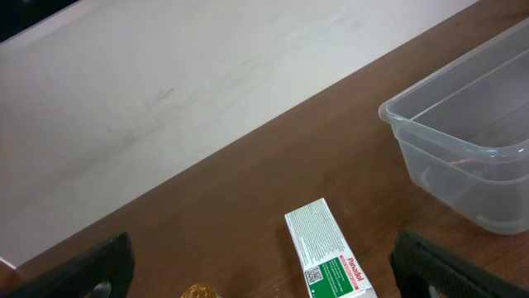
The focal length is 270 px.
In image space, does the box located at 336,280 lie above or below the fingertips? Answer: In the picture, the box located at 336,280 is below the fingertips.
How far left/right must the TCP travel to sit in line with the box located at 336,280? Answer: Just about 6.1 cm right.
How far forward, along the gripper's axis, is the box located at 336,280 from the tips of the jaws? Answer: 8.4 cm from the fingertips.
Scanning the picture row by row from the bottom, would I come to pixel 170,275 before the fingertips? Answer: Yes.
